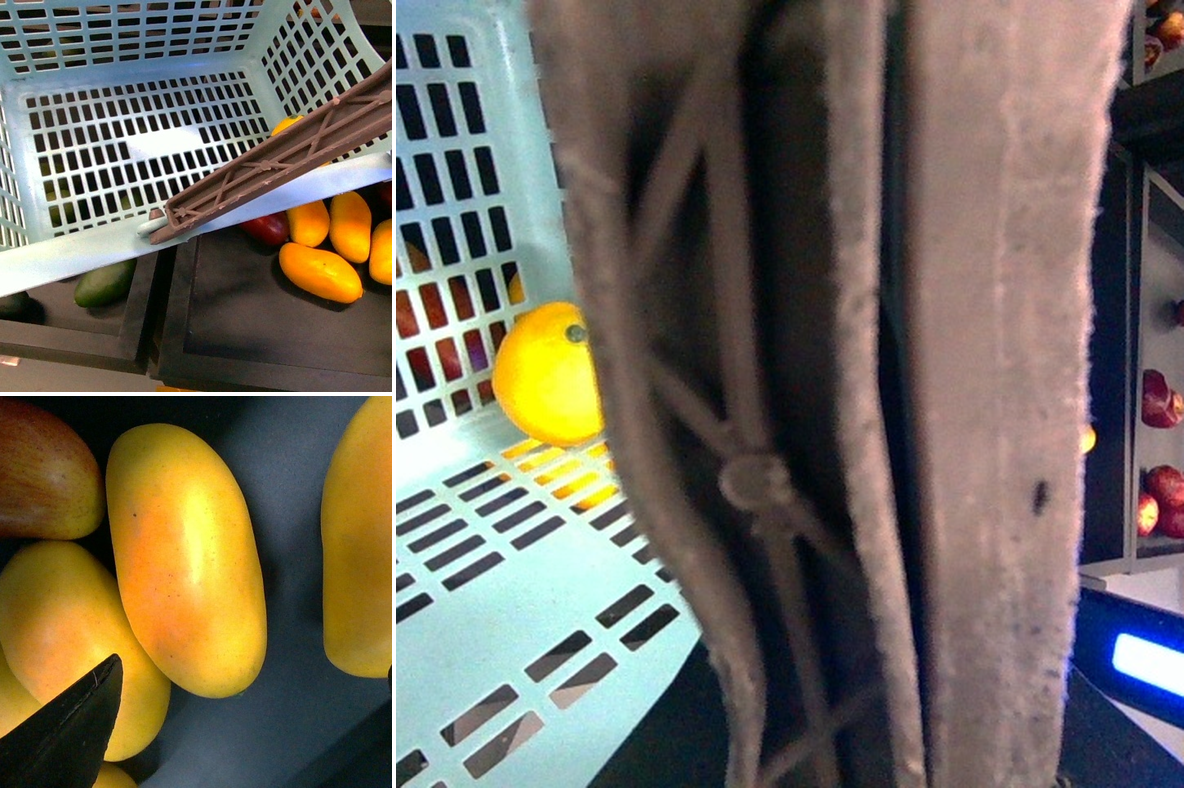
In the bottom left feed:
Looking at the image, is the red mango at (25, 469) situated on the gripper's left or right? Left for the red mango at (25, 469).
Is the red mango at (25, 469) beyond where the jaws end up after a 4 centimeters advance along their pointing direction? yes
